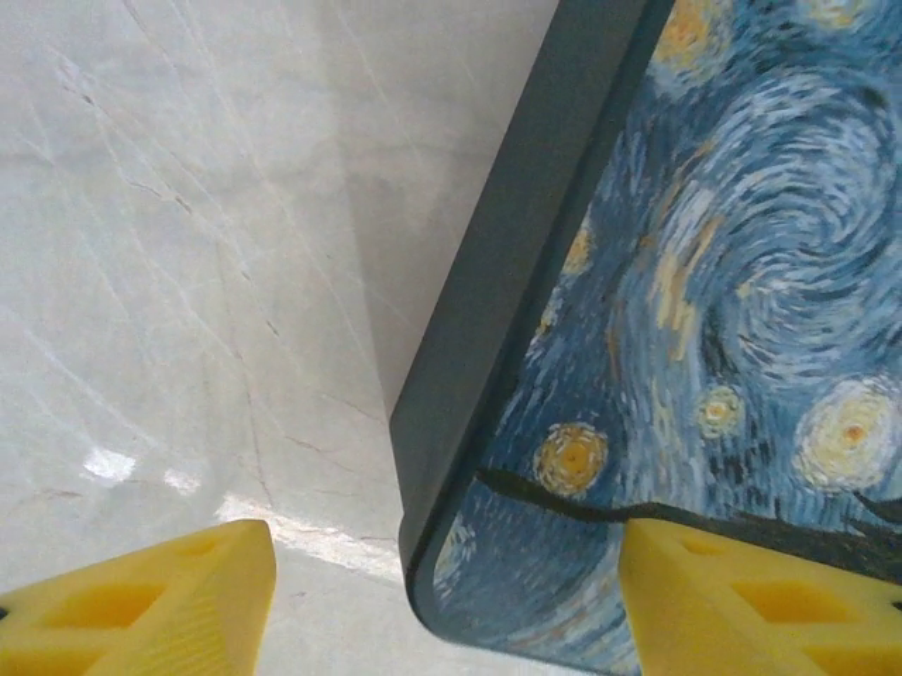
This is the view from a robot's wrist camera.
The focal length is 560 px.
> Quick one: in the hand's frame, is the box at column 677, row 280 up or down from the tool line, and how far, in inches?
It's 1.7 inches up.
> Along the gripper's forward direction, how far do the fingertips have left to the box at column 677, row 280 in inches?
0.6 inches from the fingertips.
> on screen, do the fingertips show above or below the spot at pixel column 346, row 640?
In the image, the fingertips are above the spot at pixel column 346, row 640.
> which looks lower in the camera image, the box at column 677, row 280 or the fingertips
The fingertips are lower in the camera image.
